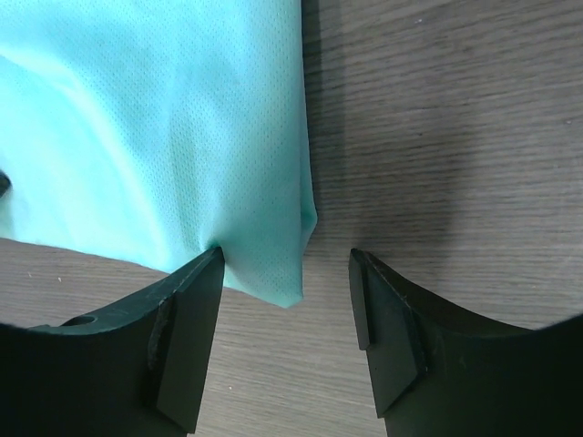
axial distance tip to the teal shirt at (x=156, y=127) = 32 millimeters.
end effector lateral offset to the teal shirt at (x=156, y=127) = 50 millimeters left.
